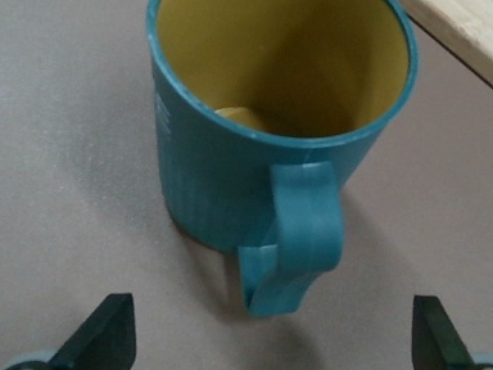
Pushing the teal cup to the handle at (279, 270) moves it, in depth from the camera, closer
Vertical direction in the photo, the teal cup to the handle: down.
